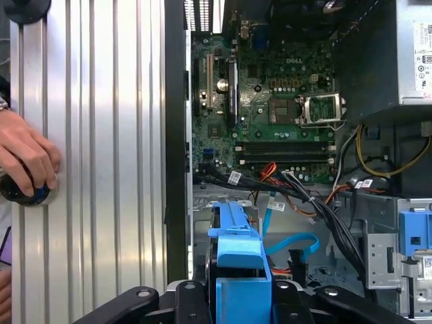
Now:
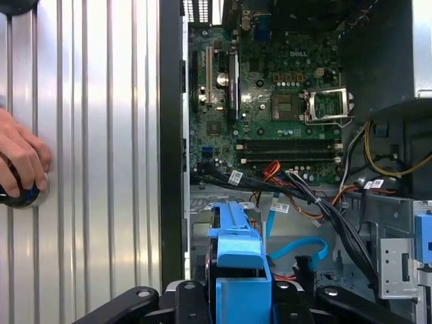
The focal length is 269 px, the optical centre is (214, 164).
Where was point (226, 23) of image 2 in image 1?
[226, 33]
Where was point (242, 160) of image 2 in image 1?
[241, 162]
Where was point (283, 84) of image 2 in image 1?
[280, 89]
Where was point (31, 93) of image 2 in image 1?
[41, 98]
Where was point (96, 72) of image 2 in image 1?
[102, 78]
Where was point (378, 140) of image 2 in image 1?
[369, 142]
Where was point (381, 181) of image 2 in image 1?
[370, 181]
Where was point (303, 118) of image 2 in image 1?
[298, 121]
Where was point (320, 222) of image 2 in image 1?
[314, 220]
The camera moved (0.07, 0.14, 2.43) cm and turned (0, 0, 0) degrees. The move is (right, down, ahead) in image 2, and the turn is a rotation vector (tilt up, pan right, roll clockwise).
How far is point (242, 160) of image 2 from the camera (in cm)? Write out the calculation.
In image 1: (241, 162)
Lens distortion: small
Corrected for the turn = (241, 162) rotated by (0, 0, 0) degrees = (241, 162)
Disparity in y = 162 - 160 = 2 px, too small to triangulate
Depth ≈ 38.8 cm
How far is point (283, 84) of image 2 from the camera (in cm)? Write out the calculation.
In image 1: (280, 89)
Lens distortion: small
Corrected for the turn = (280, 89) rotated by (0, 0, 0) degrees = (280, 89)
Disparity in y = 89 - 84 = 5 px, too small to triangulate
Depth ≈ 40.8 cm
